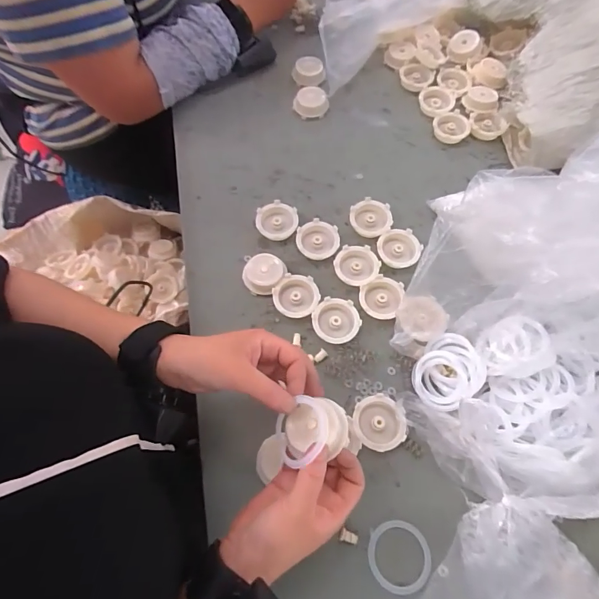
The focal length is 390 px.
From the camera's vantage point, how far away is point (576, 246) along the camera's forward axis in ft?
1.272

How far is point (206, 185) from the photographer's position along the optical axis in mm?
542

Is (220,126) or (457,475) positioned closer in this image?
(457,475)

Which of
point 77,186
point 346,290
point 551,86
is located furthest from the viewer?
point 77,186

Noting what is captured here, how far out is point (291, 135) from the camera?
0.592m

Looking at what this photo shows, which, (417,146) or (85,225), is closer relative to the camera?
(417,146)

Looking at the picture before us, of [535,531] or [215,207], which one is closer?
[535,531]

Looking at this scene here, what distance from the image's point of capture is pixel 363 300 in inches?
18.45

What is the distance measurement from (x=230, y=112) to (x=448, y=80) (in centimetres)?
34.9

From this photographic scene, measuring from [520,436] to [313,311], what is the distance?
24.1cm

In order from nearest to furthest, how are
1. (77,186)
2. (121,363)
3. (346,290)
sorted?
(121,363) → (346,290) → (77,186)

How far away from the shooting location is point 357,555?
376 millimetres

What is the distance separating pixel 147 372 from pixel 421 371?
281 millimetres

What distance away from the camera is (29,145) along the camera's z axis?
816mm

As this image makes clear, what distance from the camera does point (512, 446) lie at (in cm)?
37.6

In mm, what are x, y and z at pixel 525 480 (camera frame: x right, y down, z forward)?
(203, 163, 356)

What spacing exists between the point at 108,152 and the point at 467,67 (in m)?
0.683

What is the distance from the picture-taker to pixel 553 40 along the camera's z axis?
1.869 ft

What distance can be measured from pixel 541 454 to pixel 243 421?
0.284 m

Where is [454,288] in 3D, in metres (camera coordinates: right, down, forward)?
(0.172, -0.012, 0.435)

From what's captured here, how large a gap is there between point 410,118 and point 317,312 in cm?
36.7

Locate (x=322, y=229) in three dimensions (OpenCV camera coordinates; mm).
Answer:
(29, -92, 509)

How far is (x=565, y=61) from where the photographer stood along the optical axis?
551 mm
